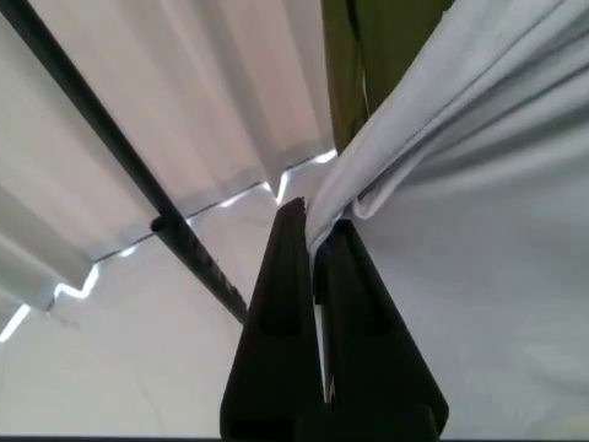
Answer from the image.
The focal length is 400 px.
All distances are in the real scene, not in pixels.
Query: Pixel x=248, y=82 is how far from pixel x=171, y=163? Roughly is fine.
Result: Best guess: 0.4 m.
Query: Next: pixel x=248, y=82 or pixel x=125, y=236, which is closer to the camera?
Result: Pixel x=248, y=82 is closer to the camera.
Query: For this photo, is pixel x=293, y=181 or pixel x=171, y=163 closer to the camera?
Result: Pixel x=171, y=163 is the nearer one.
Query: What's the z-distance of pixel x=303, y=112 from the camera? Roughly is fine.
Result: The depth is 1.4 m.
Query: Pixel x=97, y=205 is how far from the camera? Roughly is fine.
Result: Its depth is about 1.3 m.
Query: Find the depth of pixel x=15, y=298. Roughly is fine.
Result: About 1.3 m from the camera.
